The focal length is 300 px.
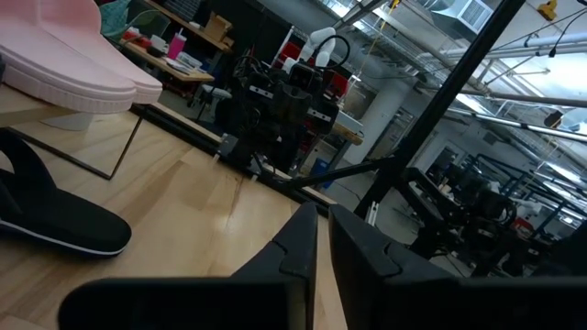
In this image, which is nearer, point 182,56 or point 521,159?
point 182,56

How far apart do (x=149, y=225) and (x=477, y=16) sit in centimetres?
395.0

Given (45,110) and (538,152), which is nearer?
(45,110)

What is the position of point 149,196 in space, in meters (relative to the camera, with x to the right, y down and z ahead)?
(-0.223, 0.044, 0.454)

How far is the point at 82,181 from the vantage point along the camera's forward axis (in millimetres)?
398

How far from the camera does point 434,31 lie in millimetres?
4191

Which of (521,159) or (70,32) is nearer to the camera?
(70,32)

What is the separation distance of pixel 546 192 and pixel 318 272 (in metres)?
5.296

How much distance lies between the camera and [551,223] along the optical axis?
4074 mm

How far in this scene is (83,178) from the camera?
0.408 m

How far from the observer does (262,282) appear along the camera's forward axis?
0.035 metres

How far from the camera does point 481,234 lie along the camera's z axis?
821 millimetres

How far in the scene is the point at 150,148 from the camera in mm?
597

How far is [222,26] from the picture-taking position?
11.756 feet

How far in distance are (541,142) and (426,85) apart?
1.857 metres

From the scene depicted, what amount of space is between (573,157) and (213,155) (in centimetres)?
543.2

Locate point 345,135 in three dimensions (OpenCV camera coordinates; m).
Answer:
(0.407, -0.268, 2.433)
